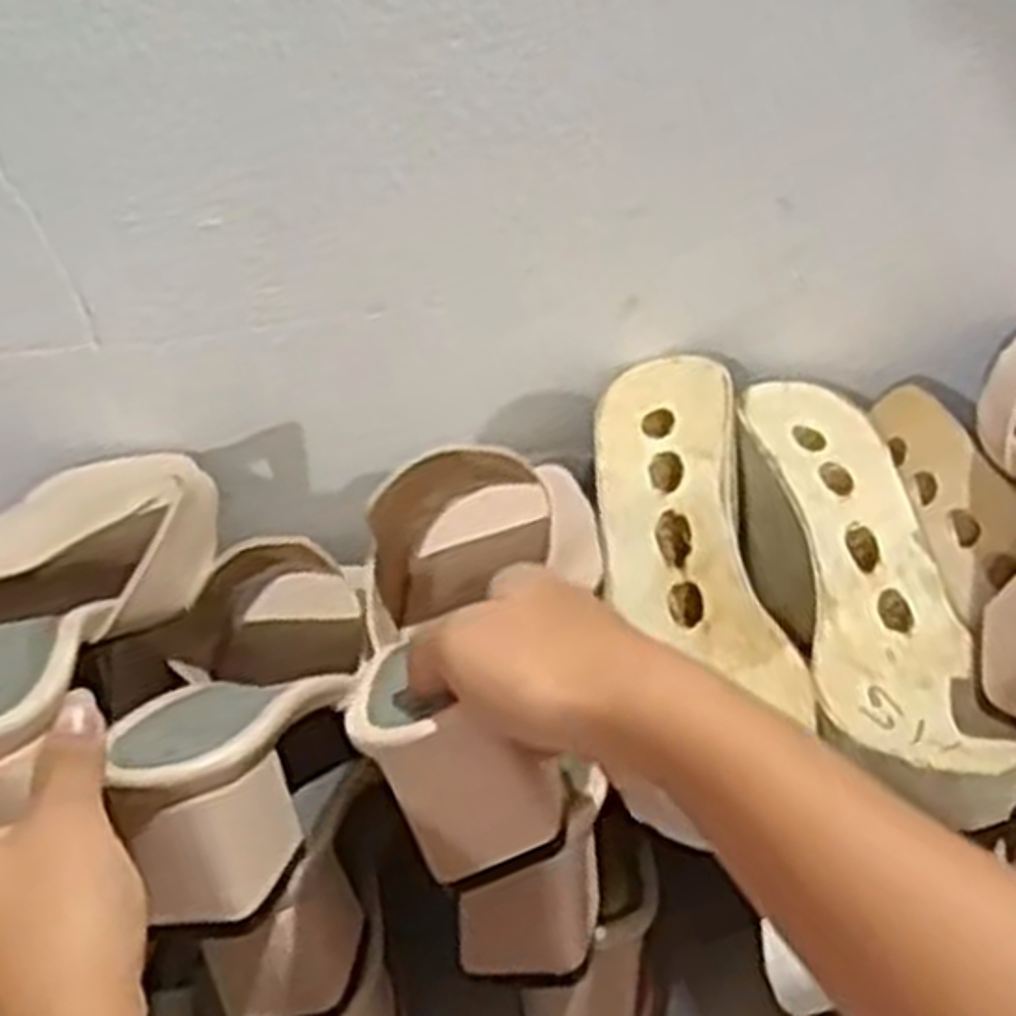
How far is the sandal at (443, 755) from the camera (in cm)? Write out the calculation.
Opposite edges: (496, 446), (446, 883)
Actual size: about 16.5 cm
Size in the image = sqrt((496 - 446)^2 + (883 - 446)^2) = 440 px
Focal length: about 1430 px
Distance from the camera = focal length * actual size / size in the image = 1430 * 16.5 / 440 = 53.6 cm
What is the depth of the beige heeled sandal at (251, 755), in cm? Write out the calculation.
Opposite edges: (343, 571), (149, 922)
Actual size: about 15.6 cm
Size in the image = sqrt((343 - 149)^2 + (922 - 571)^2) = 401 px
Distance from the camera = focal length * actual size / size in the image = 1430 * 15.6 / 401 = 55.6 cm
